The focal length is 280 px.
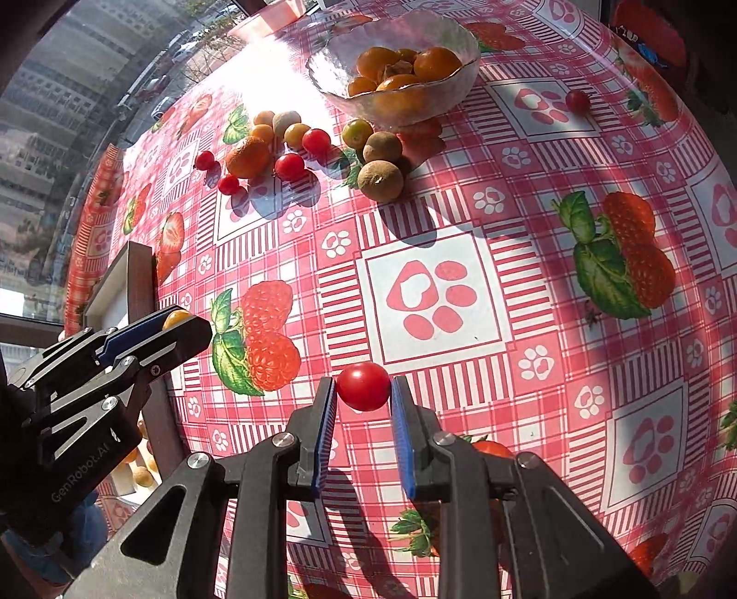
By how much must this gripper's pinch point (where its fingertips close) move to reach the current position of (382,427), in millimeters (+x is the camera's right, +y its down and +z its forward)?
(10, 27, 22)

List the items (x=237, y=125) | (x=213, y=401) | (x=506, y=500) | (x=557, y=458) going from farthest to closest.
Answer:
(x=237, y=125) → (x=213, y=401) → (x=557, y=458) → (x=506, y=500)

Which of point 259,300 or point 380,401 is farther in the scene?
point 259,300

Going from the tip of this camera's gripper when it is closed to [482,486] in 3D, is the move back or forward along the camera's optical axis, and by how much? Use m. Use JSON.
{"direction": "back", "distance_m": 0.071}

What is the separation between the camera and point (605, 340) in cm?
11.2

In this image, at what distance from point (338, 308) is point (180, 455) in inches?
8.46

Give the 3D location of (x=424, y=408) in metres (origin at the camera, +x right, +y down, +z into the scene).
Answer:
(0.024, 0.035, 0.102)

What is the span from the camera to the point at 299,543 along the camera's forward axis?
159 millimetres

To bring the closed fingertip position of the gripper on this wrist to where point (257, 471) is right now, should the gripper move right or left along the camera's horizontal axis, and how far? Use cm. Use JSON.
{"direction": "left", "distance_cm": 3.0}

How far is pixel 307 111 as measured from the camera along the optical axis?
20.8 cm

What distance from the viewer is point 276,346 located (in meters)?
0.183

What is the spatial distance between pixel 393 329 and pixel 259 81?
0.355 m

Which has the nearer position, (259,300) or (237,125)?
(259,300)

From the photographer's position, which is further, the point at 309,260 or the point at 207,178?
the point at 207,178

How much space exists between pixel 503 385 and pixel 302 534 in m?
0.173

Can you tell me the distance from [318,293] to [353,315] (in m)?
0.028

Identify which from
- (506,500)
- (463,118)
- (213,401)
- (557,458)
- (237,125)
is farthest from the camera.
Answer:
(237,125)

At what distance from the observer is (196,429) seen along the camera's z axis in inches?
8.08

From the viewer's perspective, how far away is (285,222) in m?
0.195

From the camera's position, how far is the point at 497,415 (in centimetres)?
13.0

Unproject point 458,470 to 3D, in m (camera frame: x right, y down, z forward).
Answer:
(0.027, 0.043, 0.066)

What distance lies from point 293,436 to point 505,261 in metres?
0.133

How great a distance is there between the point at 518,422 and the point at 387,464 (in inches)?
3.03

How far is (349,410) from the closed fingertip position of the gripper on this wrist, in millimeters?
36

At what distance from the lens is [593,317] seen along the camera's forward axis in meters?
0.116

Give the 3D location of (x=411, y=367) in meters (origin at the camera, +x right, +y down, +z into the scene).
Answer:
(0.027, 0.028, 0.150)

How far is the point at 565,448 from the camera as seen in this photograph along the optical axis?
0.112m
